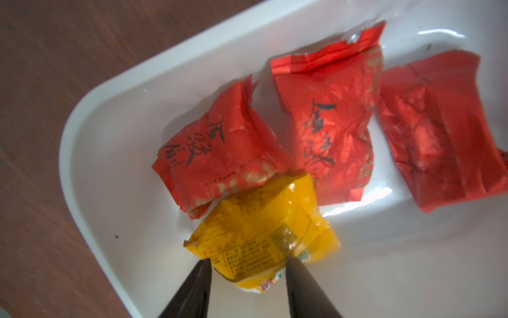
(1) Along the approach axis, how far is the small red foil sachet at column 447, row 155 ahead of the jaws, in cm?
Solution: 3 cm.
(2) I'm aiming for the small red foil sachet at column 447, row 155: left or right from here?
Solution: Right.
